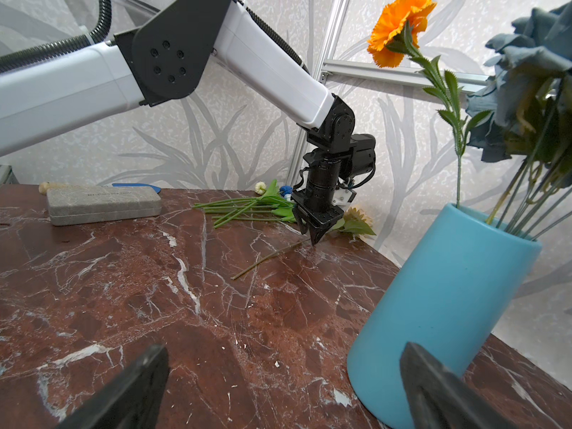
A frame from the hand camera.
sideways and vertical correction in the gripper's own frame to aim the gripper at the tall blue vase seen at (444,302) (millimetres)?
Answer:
141 millimetres right, 67 millimetres down.
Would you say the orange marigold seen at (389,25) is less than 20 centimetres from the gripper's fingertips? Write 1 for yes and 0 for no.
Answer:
0
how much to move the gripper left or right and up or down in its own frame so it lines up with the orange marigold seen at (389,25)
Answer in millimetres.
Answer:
126 millimetres right, 145 millimetres up.
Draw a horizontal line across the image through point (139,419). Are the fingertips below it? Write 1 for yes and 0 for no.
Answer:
0.
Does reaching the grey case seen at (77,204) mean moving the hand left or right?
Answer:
Left.
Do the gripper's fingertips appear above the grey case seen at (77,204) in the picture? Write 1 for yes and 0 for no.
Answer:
0.
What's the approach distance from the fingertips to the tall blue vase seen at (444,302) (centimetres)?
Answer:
~8.9 centimetres.
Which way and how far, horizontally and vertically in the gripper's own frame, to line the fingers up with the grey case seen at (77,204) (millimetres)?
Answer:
323 millimetres left, 71 millimetres down.
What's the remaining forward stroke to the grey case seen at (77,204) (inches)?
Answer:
~11.6 inches.
